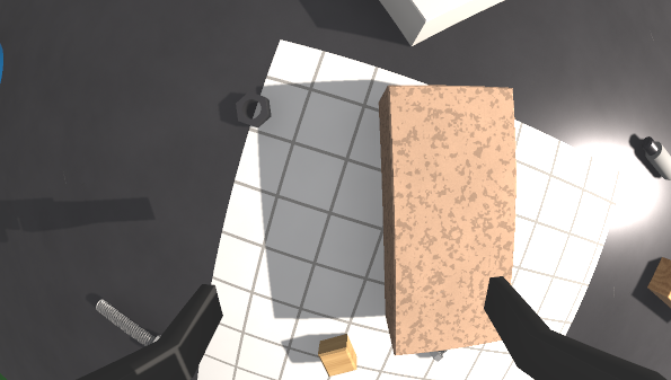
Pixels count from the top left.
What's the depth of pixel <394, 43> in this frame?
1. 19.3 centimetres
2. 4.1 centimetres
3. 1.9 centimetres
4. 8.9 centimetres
1.
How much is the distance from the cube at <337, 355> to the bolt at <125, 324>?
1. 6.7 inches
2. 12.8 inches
1.
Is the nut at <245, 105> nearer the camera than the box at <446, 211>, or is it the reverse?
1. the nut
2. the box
2.
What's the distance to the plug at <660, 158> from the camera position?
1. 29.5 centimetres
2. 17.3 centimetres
2.
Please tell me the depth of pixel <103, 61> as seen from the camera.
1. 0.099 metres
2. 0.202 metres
2.
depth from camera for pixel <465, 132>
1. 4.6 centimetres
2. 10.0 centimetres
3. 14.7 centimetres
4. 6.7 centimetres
3.
